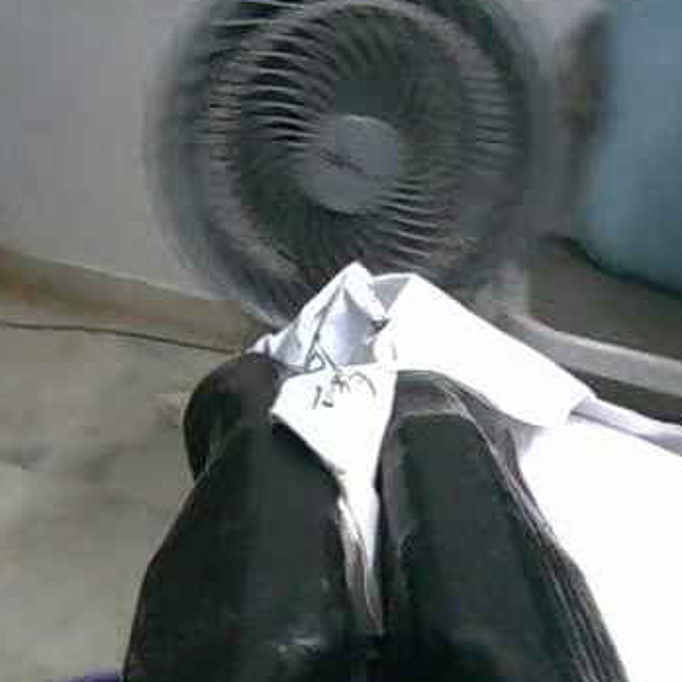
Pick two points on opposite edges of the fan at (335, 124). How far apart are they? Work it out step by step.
Physical size ≈ 25.0 cm
Endpoints: (156, 149), (550, 96)
Size in the image = sqrt((550 - 156)^2 + (149 - 96)^2) = 398 px
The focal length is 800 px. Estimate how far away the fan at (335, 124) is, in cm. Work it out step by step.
Distance from the camera = focal length * physical size / size in the image = 800 * 25.0 / 398 = 50.3 cm
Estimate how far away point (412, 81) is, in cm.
49.5
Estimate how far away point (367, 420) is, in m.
0.074
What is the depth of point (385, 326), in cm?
9.2
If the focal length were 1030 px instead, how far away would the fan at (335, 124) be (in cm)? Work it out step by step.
Distance from the camera = focal length * physical size / size in the image = 1030 * 25.0 / 398 = 64.7 cm
